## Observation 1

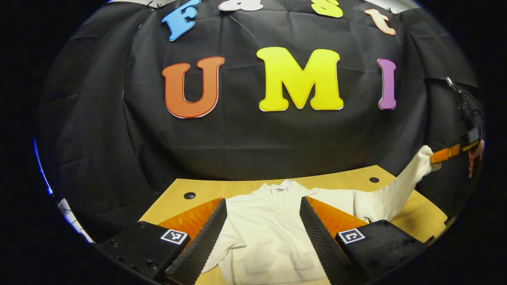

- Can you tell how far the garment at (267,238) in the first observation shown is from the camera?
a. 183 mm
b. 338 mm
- b
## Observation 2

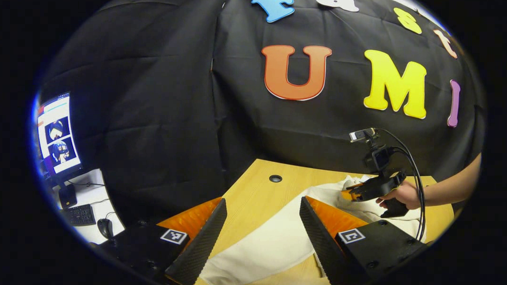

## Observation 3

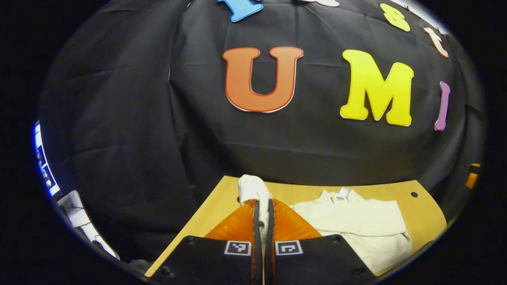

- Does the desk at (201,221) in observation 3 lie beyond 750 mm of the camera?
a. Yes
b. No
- b
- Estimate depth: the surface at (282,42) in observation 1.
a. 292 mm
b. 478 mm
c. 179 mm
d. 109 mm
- b
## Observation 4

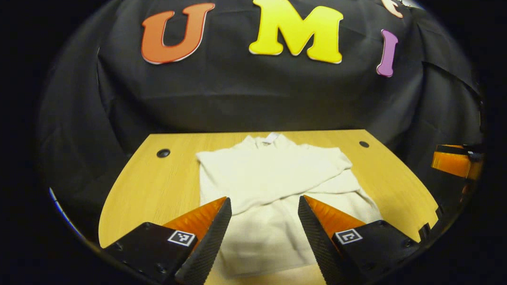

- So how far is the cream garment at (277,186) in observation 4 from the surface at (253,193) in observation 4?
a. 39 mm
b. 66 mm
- b
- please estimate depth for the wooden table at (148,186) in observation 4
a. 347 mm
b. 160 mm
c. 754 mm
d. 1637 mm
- a
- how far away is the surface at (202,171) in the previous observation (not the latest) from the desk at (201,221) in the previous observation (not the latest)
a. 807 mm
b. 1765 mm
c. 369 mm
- c
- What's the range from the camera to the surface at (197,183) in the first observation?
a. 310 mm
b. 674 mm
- b
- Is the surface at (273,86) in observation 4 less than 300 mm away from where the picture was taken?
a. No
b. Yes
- a
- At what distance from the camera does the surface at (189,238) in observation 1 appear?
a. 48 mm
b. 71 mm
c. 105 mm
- b
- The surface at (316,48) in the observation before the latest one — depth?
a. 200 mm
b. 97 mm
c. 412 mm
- c
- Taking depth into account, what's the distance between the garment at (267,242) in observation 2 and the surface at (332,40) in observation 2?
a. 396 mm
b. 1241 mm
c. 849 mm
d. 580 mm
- c
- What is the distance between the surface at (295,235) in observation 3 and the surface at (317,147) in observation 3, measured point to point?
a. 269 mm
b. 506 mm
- b
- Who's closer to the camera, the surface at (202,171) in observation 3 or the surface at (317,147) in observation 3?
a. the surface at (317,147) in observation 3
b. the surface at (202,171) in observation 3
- a
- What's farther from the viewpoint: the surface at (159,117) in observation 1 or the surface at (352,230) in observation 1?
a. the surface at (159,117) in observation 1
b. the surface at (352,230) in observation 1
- a
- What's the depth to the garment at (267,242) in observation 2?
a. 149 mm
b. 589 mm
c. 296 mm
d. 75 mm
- c
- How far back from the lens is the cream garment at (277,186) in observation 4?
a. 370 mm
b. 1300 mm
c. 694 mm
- a
